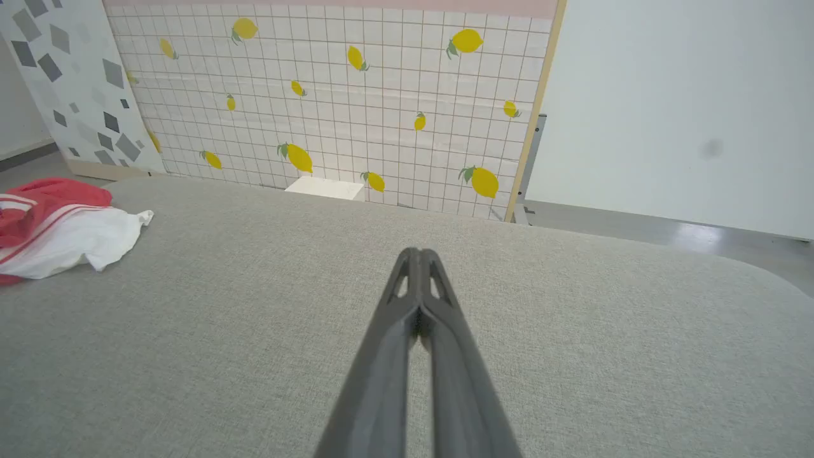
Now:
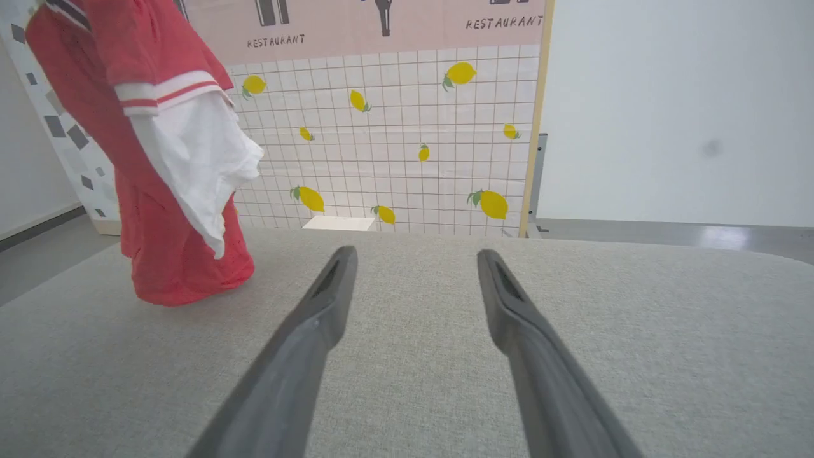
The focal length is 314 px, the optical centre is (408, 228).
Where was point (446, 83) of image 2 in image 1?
[451, 49]
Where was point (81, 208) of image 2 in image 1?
[53, 145]
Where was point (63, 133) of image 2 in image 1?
[34, 63]
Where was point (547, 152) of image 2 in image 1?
[543, 134]
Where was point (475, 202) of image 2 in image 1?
[467, 178]
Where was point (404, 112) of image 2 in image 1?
[403, 77]
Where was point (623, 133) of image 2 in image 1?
[621, 122]
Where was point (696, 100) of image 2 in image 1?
[698, 97]
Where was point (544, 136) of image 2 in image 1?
[543, 117]
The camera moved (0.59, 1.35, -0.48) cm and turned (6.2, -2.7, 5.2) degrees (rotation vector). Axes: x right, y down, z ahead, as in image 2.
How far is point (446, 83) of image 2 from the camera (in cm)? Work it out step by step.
Same point in image 1: (451, 49)
Lens distortion: small
Without the rotation = (451, 49) rotated by (-6.2, 2.7, -5.2) degrees = (449, 87)
Parallax in y = 87 - 83 = 4 px, too small to triangulate
Estimated depth ~ 80.6 cm
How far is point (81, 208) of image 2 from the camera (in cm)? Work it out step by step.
Same point in image 1: (53, 145)
Lens distortion: too large to triangulate
Estimated depth ~ 161.9 cm
